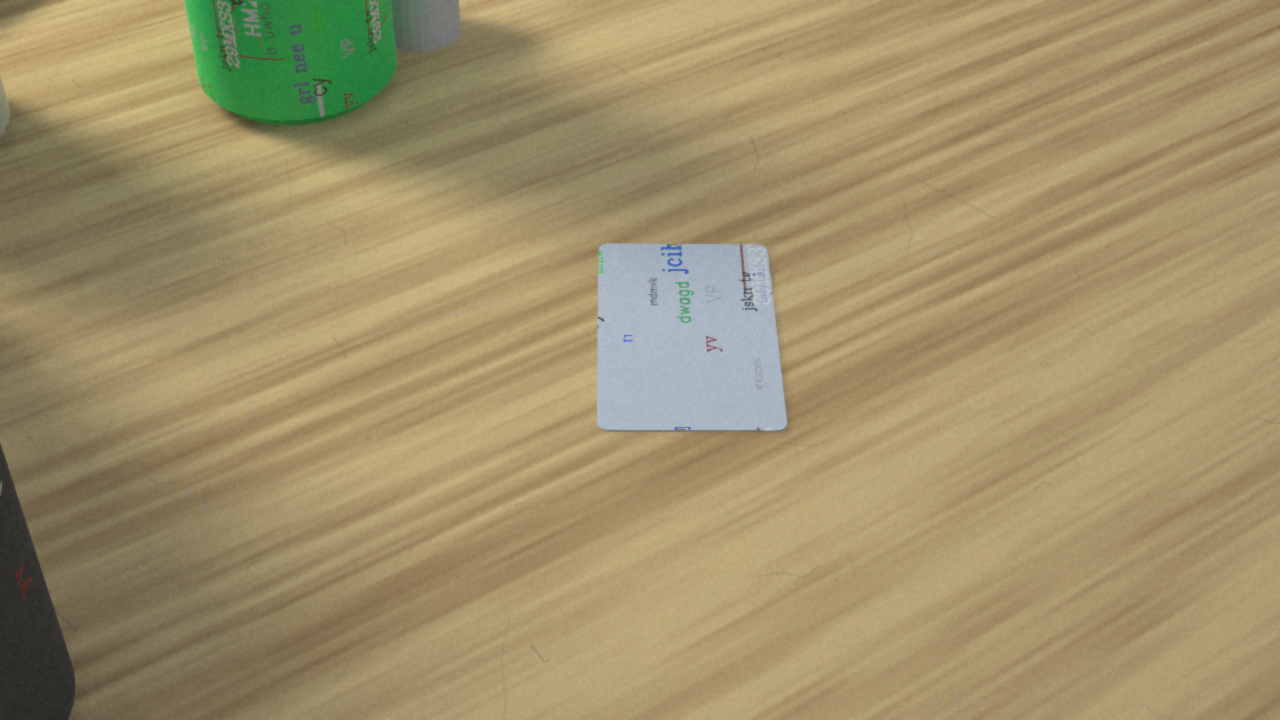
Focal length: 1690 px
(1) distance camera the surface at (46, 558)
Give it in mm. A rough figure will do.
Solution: I'd estimate 439 millimeters.
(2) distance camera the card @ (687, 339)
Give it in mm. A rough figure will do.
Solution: I'd estimate 507 millimeters.
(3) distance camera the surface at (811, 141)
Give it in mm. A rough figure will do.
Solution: I'd estimate 589 millimeters.
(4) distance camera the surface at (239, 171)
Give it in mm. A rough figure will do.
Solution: I'd estimate 570 millimeters.
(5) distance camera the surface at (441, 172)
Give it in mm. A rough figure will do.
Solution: I'd estimate 571 millimeters.
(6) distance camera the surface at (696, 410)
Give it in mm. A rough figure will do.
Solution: I'd estimate 484 millimeters.
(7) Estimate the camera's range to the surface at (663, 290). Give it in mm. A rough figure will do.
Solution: The depth is 525 millimeters.
